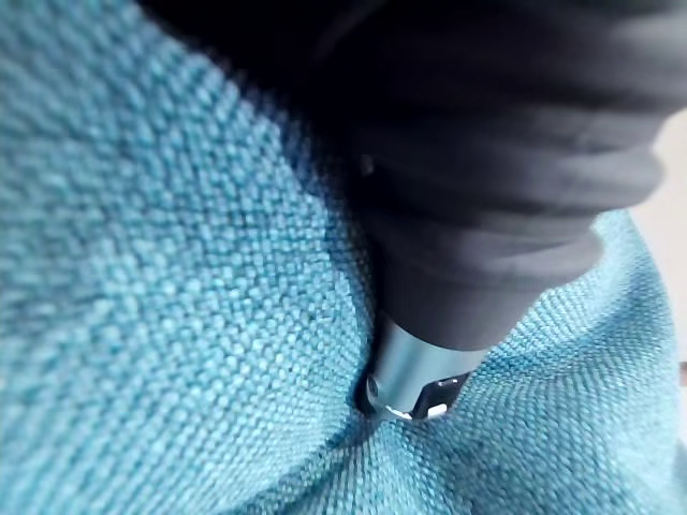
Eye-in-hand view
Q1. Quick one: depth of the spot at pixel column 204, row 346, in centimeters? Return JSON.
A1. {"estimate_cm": 5.4}

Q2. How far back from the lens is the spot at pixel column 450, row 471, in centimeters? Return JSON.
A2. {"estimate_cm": 8.0}

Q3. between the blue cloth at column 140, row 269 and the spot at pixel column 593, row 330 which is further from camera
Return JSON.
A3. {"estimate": "spot at pixel column 593, row 330"}

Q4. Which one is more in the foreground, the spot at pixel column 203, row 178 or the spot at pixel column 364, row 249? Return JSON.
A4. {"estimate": "spot at pixel column 203, row 178"}

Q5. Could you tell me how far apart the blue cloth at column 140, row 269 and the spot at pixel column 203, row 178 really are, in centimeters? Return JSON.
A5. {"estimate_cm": 1.6}

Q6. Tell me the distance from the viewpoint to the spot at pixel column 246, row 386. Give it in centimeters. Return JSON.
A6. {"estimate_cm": 6.1}

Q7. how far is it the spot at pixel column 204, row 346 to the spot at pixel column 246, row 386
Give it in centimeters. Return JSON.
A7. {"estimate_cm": 1.2}

